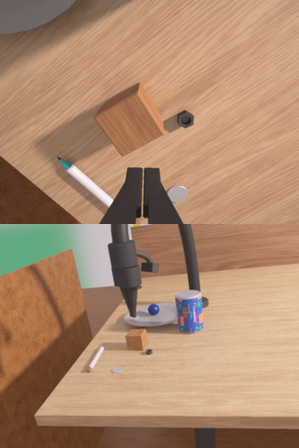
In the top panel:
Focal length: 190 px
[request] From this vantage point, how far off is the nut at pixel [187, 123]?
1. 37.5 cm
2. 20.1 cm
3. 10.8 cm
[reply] 2
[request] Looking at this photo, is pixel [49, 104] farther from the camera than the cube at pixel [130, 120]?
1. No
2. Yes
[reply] 2
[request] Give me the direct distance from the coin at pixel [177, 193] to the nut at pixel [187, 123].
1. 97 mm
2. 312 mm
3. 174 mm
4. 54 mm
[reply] 1
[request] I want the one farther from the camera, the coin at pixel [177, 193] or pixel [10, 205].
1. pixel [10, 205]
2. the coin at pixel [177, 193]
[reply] 1
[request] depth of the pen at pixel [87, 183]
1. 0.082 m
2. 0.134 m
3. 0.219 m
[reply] 3
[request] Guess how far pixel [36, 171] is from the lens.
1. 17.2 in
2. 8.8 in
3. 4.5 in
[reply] 2
